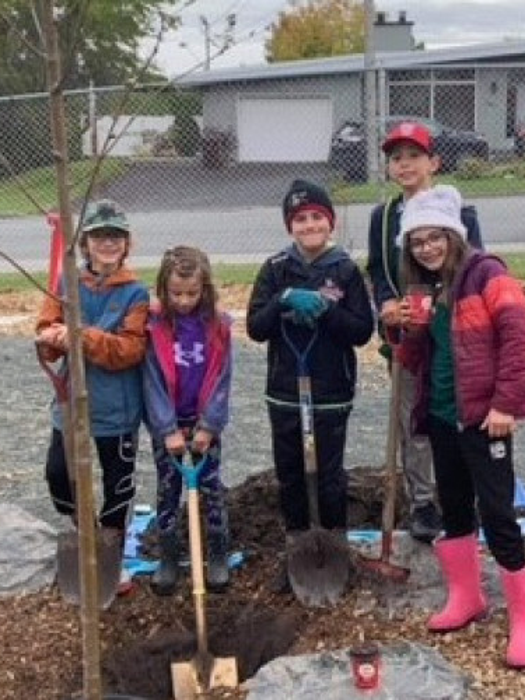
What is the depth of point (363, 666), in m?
3.84
